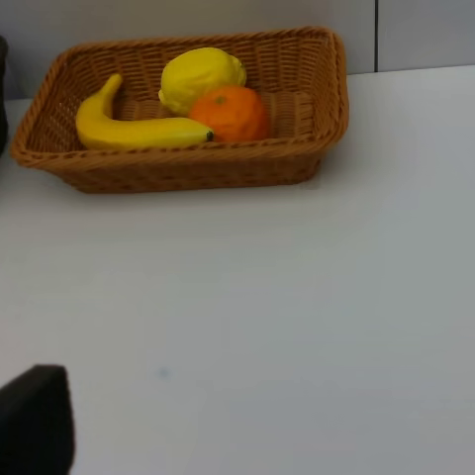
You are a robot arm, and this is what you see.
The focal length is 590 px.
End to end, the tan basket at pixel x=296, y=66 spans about 30 centimeters.
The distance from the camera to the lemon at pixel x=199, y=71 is 57 centimeters.
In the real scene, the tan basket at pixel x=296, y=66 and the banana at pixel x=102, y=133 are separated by 21 centimeters, point to point.
